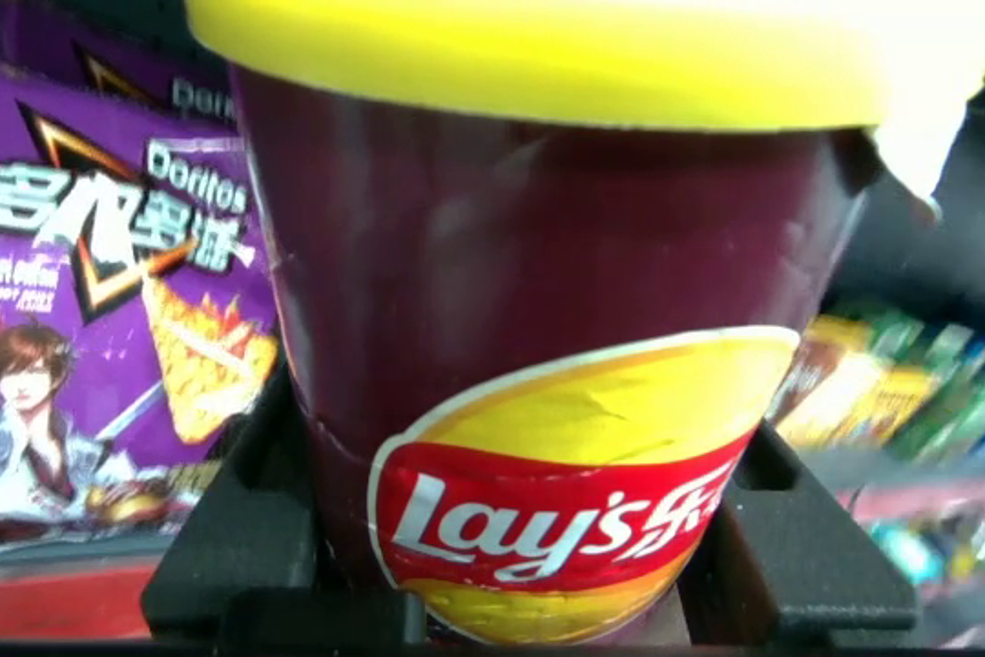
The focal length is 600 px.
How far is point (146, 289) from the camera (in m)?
0.276
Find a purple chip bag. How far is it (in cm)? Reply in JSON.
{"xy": [93, 345], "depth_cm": 26.5}
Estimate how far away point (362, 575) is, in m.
0.080
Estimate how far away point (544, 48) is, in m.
0.039
